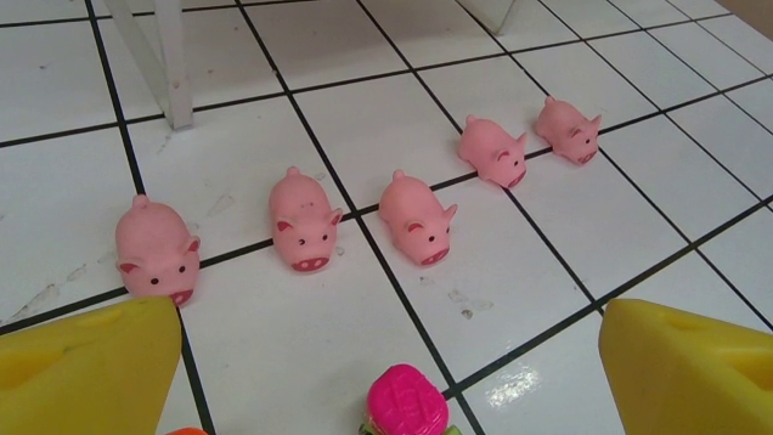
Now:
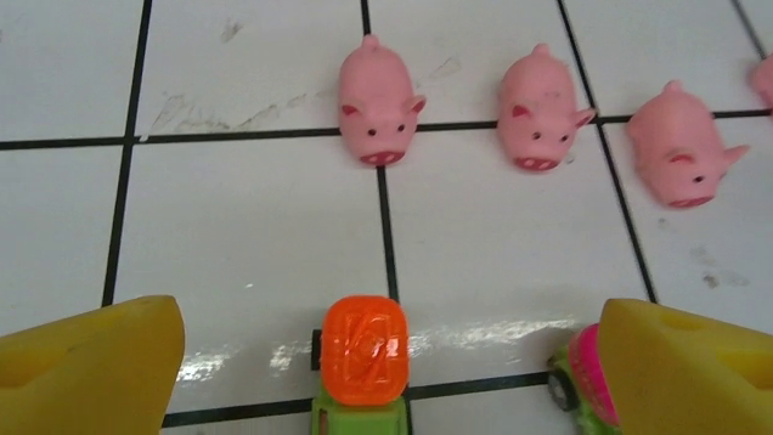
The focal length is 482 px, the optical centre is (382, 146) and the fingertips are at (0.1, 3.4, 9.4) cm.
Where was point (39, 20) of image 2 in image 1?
out of view
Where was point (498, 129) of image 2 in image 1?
[275, 244]
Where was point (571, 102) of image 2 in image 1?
[325, 207]
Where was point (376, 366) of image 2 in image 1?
out of view
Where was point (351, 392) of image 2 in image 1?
out of view
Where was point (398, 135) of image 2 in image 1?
[180, 276]
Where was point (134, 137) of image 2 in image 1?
out of view
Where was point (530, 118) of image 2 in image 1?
[292, 229]
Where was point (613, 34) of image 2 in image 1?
[353, 143]
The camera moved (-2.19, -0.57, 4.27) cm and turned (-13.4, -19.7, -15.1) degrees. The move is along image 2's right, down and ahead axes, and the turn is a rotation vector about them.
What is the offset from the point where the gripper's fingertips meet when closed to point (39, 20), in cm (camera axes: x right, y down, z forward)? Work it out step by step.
Match in image 1: out of view, so can't triangulate
Depth: about 20.9 cm
Right of the camera: about -15.1 cm
Down from the camera: about -5.5 cm
Offset = (right, down, depth) - fingertips = (-15.1, -5.5, 20.9) - (0.1, 3.4, 9.4) = (-15.2, -8.9, 11.5) cm
Between the fingers? no
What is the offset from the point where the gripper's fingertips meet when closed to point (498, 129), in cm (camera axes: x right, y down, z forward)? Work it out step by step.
Match in image 1: (275, 244)
Lens distortion: small
Without the rotation = (275, 244) rotated by (13.4, 19.7, 15.1) degrees = (436, 121)
Parallax in x = 436 - 498 = -62 px
Pixels from centre = 436 - 382 = 54 px
Depth = (focal length * move right - pixels from centre * move ahead) / parallax = (482 * (-2.19) - 54 * 4.27) / (-62) = (-1055.58 - 230.58) / (-62) = -1286.16 / (-62) = 20.7 cm
Right of the camera = (x - centre x) * depth / focal length = (498 - 382) * 20.7 / 482 = 5.0 cm
Down from the camera = (y - centre y) * depth / focal length = (129 - 146) * 20.7 / 482 = -0.7 cm
Offset = (right, down, depth) - fingertips = (5.0, -0.7, 20.7) - (0.1, 3.4, 9.4) = (4.9, -4.1, 11.3) cm
Between the fingers? no
